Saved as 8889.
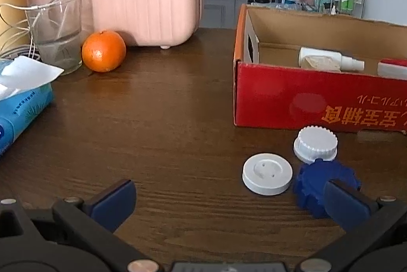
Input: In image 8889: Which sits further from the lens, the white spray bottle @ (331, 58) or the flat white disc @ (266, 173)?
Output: the white spray bottle
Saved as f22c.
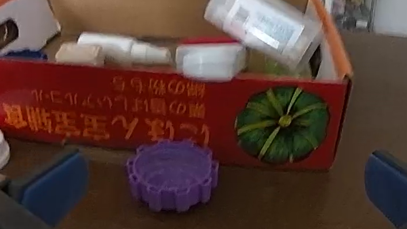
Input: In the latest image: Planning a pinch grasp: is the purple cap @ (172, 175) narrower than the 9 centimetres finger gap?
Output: yep
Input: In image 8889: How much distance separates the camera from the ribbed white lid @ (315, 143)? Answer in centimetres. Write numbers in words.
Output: twenty-five centimetres
